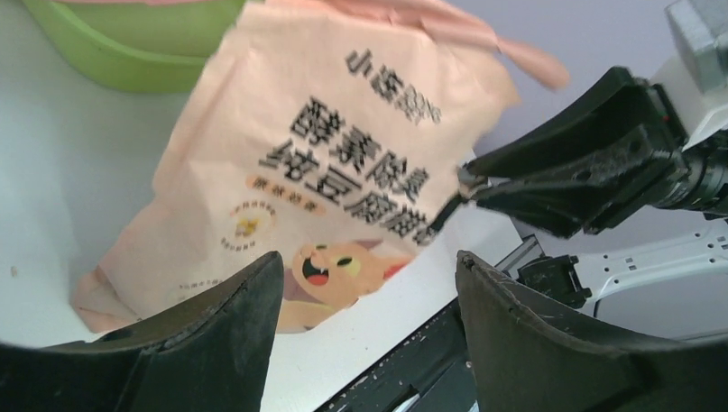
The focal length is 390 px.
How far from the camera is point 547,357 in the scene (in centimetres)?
7.0

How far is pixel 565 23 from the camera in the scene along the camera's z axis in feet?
2.439

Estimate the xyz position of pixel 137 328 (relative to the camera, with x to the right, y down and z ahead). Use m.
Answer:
(-0.045, 0.024, 0.077)

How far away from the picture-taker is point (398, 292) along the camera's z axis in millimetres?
506

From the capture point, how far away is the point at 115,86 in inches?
14.38

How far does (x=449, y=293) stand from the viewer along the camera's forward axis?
0.576m

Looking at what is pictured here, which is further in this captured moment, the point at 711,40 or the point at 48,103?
the point at 48,103

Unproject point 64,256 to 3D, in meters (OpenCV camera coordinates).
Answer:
(-0.223, 0.038, 0.290)

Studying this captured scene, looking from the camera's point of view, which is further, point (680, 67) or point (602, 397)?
point (680, 67)

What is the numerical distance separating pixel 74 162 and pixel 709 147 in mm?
468

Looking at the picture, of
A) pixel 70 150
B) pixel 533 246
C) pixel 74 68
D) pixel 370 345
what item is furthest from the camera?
pixel 533 246

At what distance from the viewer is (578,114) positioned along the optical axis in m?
0.263

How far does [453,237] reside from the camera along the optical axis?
650mm

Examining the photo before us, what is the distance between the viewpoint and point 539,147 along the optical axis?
0.282m

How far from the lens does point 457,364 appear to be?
0.514 meters

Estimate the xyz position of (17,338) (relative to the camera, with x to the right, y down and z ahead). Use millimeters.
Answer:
(-226, 87, 255)

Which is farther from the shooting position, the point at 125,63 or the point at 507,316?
the point at 125,63

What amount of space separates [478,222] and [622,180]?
0.500m

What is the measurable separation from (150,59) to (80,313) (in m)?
0.205

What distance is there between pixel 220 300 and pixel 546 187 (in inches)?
9.14

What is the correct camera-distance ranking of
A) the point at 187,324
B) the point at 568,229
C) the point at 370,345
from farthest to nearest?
the point at 370,345 > the point at 568,229 > the point at 187,324

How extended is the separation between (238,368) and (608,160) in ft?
0.779

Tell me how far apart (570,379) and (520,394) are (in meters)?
0.025
